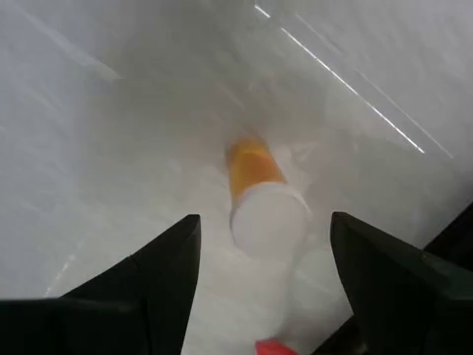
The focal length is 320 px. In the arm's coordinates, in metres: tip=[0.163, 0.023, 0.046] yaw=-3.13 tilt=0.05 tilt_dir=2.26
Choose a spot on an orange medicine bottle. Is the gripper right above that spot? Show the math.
Orange medicine bottle: pixel (259, 192)
Where the gripper would land: (272, 232)
Gap right in the picture ≈ -0.006 m
Gap up in the picture ≈ 0.021 m
Picture right, in the arm's axes = (cos(yaw), sin(yaw)) = (cos(-3.13), sin(-3.13)) = (-1.000, -0.012)
Picture up, in the arm's axes = (-sin(yaw), cos(yaw)) = (0.012, -1.000)
Move = gap right × picture right + gap up × picture up = -0.006 × (-1.000, -0.012) + 0.021 × (0.012, -1.000) = (0.006, -0.021) m
Target = tip + move = (0.163, 0.023) + (0.006, -0.021) = (0.169, 0.002) m
Distance to move = √(0.006² + (-0.021)²) = 0.022 m
Lined up (within 0.02 m)? 0.022 ≥ 0.02, so no
